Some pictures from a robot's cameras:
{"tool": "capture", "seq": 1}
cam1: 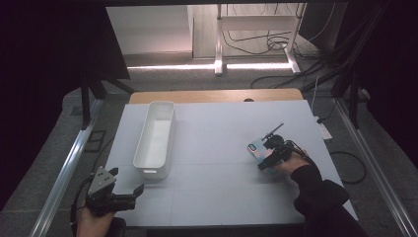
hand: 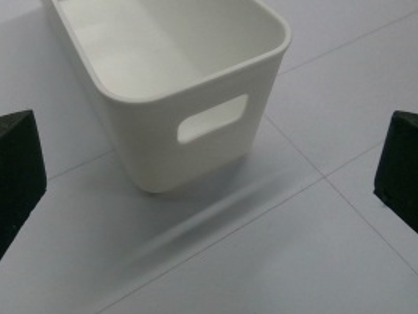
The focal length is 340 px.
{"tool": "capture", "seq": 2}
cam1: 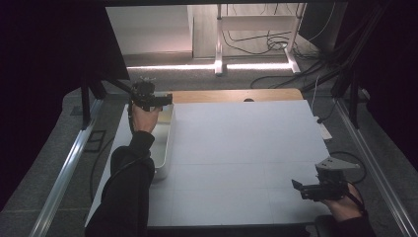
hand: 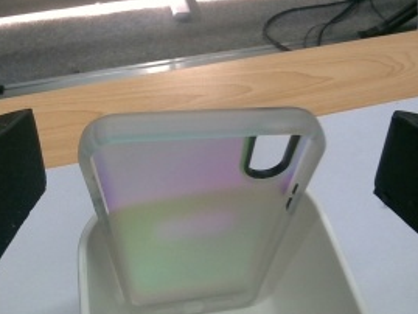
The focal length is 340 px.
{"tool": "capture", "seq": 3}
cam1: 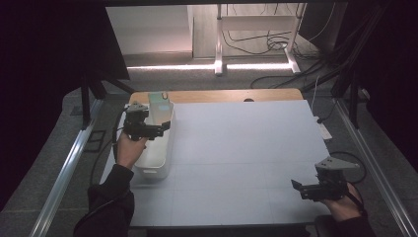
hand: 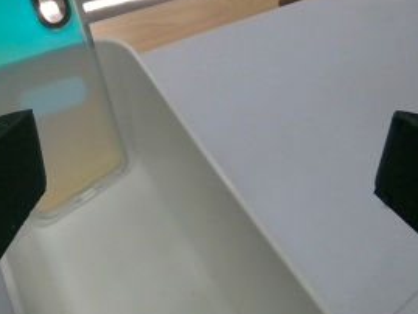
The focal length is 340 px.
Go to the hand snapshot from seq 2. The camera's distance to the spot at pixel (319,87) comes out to 336 mm.
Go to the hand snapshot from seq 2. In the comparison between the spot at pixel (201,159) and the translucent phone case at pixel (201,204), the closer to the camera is the spot at pixel (201,159).
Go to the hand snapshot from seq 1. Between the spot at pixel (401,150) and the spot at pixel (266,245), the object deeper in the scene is the spot at pixel (266,245).
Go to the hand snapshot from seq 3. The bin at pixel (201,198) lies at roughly 184 mm from the camera.
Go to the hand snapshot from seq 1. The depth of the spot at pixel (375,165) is 236 mm.
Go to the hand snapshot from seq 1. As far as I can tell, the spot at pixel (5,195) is 71 mm from the camera.
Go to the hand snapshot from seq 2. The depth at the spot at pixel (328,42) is 1319 mm.
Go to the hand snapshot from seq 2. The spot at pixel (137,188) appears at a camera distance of 116 mm.
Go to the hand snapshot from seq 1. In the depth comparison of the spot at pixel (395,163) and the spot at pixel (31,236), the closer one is the spot at pixel (395,163).
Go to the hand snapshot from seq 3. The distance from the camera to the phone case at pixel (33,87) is 181 mm.
